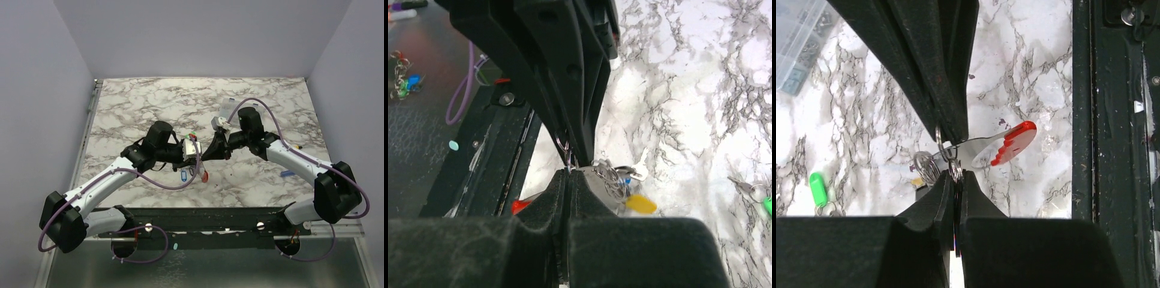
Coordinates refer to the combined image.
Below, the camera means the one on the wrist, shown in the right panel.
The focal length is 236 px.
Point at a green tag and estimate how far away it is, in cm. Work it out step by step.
Location: (817, 188)
Edge pixels: (813, 172), (823, 207)
Size in the image = √((823 − 813)² + (207 − 172)²) = 36 px
Real size ≈ 5.0 cm
Distance = focal length × real size / size in the image = 236 × 5.0 / 36 = 32.8 cm
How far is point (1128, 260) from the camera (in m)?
0.274
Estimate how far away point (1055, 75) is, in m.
0.325
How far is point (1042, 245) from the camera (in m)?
0.032
